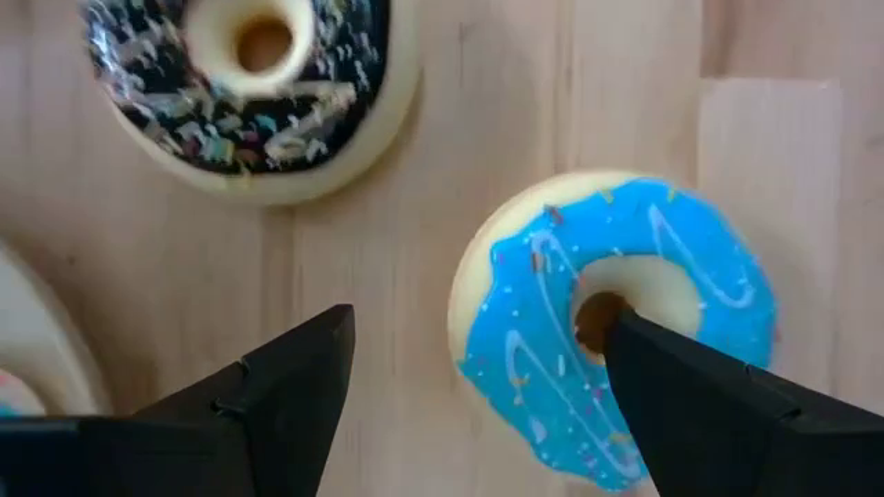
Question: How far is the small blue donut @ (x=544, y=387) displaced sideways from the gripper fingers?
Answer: 14 millimeters right

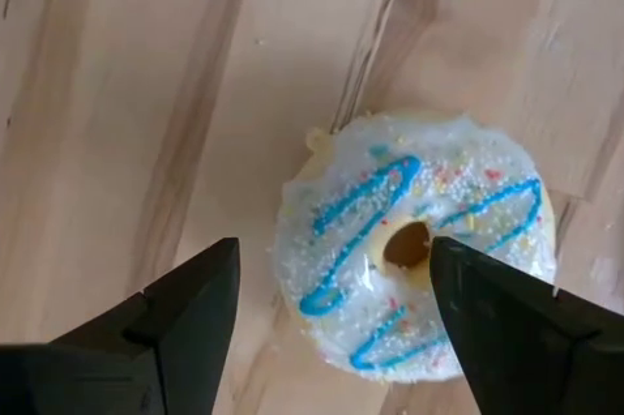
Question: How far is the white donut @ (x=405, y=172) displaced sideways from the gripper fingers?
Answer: 16 millimeters right

